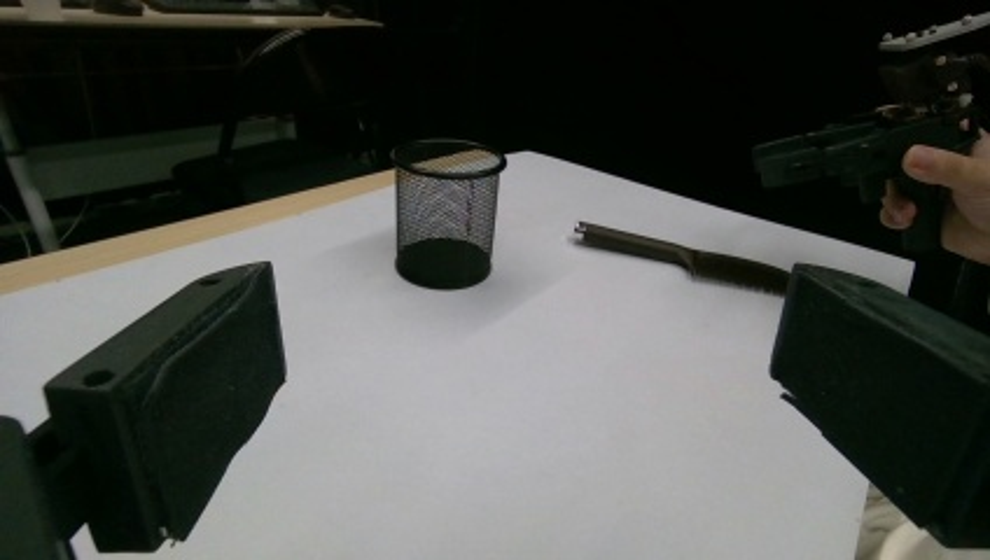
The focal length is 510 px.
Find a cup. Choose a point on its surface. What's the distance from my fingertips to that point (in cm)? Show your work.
Where the fingertips would meet: pixel (538, 313), depth ≈ 11.4 cm
Cup: pixel (458, 204), depth ≈ 37.5 cm
Ahead = object depth - fingertip depth = 37.5 - 11.4 = 26.1 cm
Right of the fingertips ≈ -3.6 cm
Down from the fingertips ≈ -6.4 cm
Total distance = √(ahead² + right² + down²) = √(26.1² + (-3.6)² + (-6.4)²) = 27.1 cm
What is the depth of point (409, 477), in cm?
25.5
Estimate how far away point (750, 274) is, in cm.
47.3
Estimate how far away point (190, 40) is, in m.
1.016
